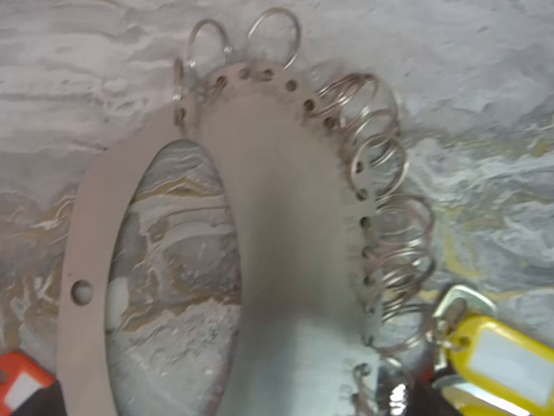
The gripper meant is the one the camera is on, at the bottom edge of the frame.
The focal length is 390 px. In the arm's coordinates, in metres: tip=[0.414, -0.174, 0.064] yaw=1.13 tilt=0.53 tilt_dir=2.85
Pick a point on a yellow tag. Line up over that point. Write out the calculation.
Yellow tag: pixel (497, 358)
Where the gripper would land: (241, 334)
Error right in the image ≈ 0.089 m
Error up in the image ≈ -0.004 m
Image right, in the arm's axes = (cos(yaw), sin(yaw)) = (cos(1.13), sin(1.13)) = (0.427, 0.904)
Image up, in the arm's axes = (-sin(yaw), cos(yaw)) = (-0.904, 0.427)
Move = error right · image right + error up · image up = 0.089 · (0.427, 0.904) + (-0.004) · (-0.904, 0.427) = (0.042, 0.079) m
Target = tip + move = (0.414, -0.174) + (0.042, 0.079) = (0.456, -0.095) m
Distance to move = √(0.042² + 0.079²) = 0.089 m
Lined up before moving (within 0.02 m)? 0.089 ≥ 0.02, so no
